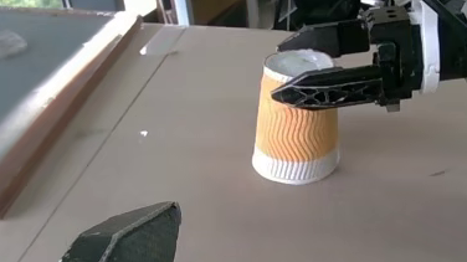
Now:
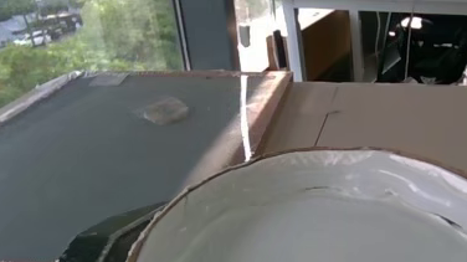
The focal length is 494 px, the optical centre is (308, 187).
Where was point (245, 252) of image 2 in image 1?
out of view
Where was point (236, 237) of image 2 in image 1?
out of view
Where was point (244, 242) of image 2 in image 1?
out of view
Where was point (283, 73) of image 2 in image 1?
[129, 14]
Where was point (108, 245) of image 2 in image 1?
on the gripper
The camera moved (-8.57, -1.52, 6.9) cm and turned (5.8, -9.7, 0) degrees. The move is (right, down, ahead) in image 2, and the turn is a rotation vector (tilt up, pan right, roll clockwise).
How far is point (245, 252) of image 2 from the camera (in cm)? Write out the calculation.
Match in image 1: out of view, so can't triangulate
Estimated depth ≈ 7.2 cm
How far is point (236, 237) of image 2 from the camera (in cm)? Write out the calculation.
Match in image 1: out of view, so can't triangulate
Estimated depth ≈ 7.4 cm
